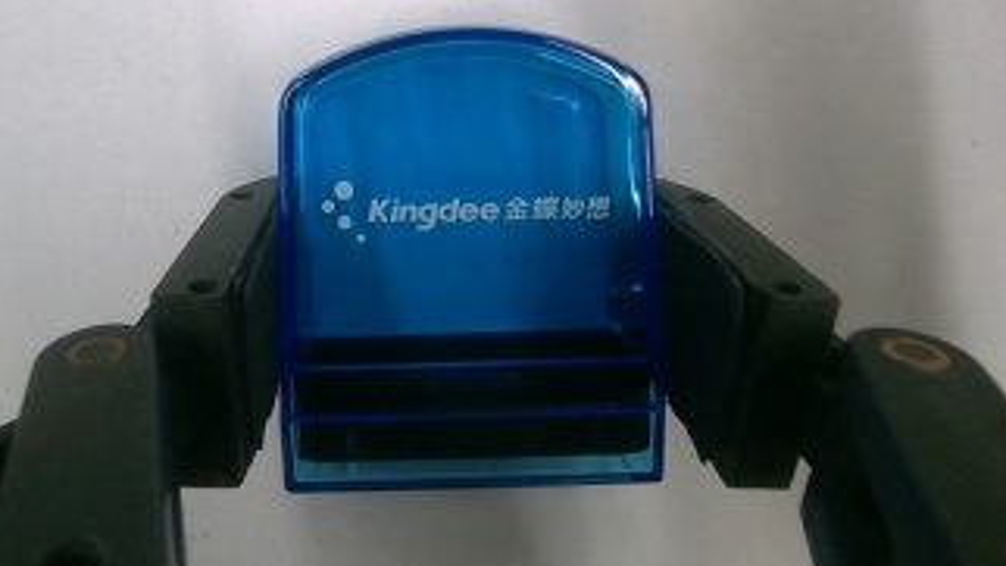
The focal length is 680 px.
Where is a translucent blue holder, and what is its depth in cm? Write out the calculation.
Position in the image: (470, 314)
Edge pixels: (471, 29), (471, 486)
Span in pixels = 486 - 29 = 457 px
Physical span ≈ 5.5 cm
Depth = focal length * physical span / span in pixels = 680 * 5.5 / 457 = 8.2 cm
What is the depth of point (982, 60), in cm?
10.6
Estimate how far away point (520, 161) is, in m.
0.081
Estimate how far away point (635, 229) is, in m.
0.082
